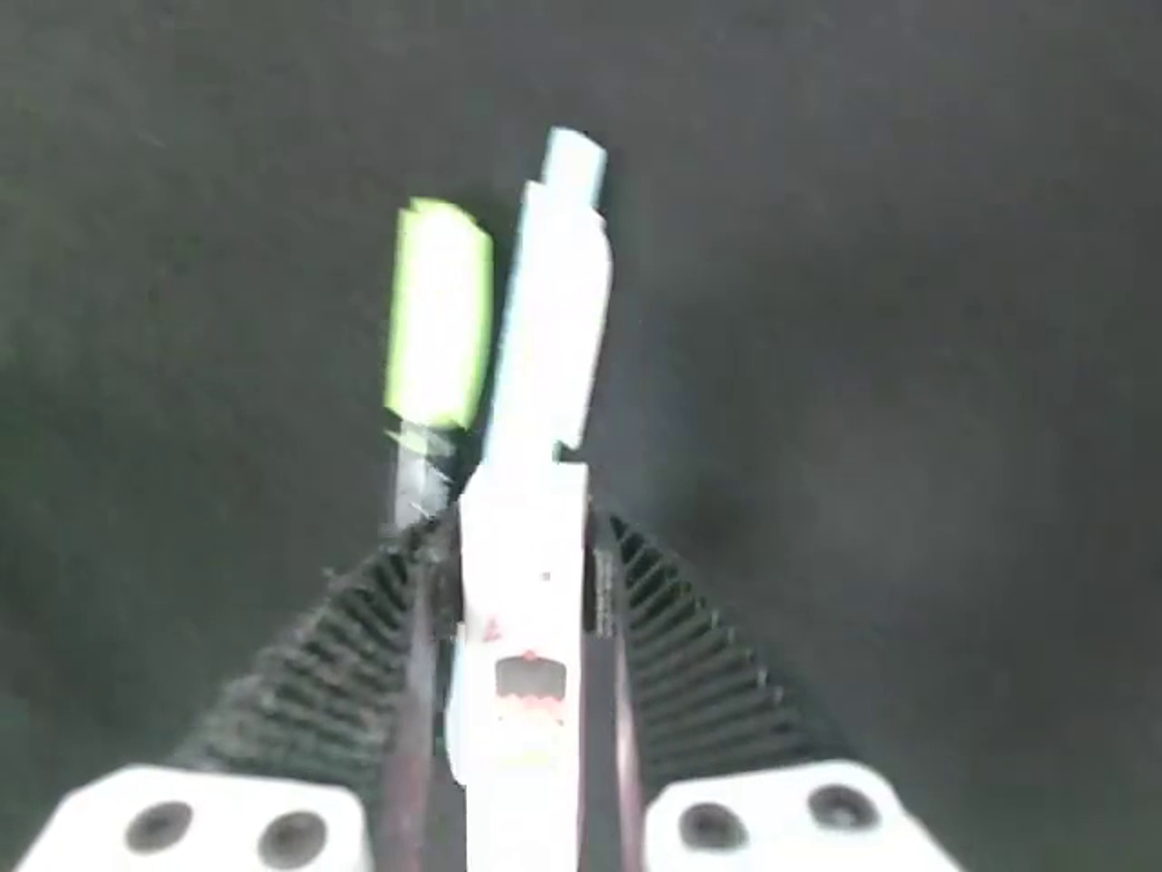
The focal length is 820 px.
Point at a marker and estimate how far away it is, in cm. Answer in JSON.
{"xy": [438, 309], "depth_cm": 15.5}
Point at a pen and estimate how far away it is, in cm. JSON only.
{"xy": [547, 327], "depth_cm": 15.9}
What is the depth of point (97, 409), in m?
0.172
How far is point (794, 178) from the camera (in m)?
0.155
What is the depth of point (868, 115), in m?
0.151
